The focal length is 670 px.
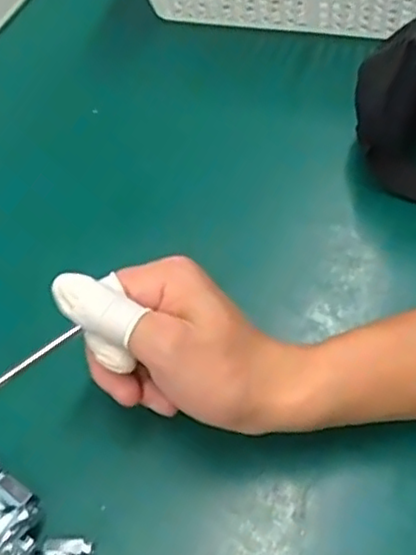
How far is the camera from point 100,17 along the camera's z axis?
0.49 meters

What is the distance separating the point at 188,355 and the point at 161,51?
315 mm

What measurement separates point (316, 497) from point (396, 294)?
12.6 centimetres

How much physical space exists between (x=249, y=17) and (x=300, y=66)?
0.190 ft

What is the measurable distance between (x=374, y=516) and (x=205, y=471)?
0.08 metres

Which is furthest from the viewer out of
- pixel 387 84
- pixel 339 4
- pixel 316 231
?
pixel 339 4

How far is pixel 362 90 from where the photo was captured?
15.94 inches

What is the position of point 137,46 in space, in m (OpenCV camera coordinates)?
(-0.054, -0.177, 0.508)

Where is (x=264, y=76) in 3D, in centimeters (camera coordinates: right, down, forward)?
(4.3, -15.1, 49.8)

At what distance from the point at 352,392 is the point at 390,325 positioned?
0.04m

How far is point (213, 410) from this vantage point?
289 millimetres

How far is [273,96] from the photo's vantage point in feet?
1.61

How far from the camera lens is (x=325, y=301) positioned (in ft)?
1.23

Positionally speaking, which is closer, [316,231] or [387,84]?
[387,84]

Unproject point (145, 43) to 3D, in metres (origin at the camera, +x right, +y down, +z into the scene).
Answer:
(-0.048, -0.181, 0.514)

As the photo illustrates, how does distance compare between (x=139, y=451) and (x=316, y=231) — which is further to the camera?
(x=316, y=231)

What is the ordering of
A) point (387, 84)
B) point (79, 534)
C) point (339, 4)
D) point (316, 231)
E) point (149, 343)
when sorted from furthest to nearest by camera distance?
point (339, 4), point (316, 231), point (387, 84), point (79, 534), point (149, 343)

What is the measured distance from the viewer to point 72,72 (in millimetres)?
489

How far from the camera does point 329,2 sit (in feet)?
1.56

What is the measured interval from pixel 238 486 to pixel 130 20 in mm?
358

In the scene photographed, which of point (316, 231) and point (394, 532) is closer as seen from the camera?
point (394, 532)

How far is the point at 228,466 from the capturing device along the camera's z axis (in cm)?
32.6

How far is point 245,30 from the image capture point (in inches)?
20.49
